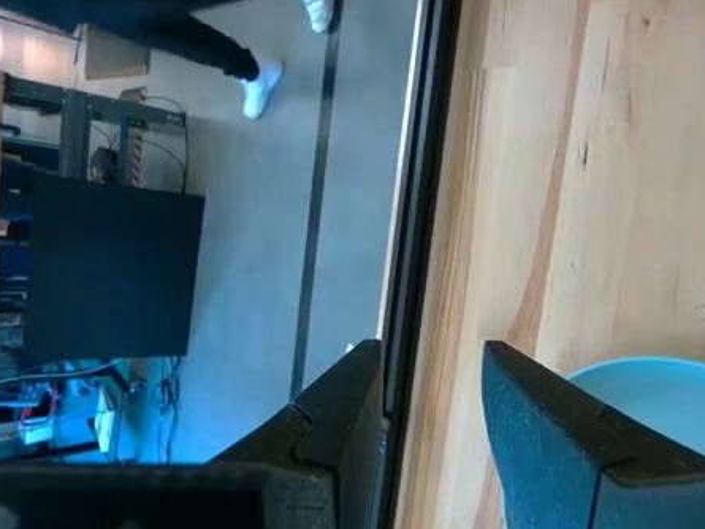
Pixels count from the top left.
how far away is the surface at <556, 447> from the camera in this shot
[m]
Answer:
Estimated at 0.068 m.
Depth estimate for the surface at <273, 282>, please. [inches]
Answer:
Approximately 82.9 in.
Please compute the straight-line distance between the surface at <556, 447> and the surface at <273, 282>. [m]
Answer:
Just about 2.067 m.
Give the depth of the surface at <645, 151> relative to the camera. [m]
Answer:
Roughly 0.261 m from the viewpoint.
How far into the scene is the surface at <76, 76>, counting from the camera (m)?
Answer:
Maybe 4.449 m.
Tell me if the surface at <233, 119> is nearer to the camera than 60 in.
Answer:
no
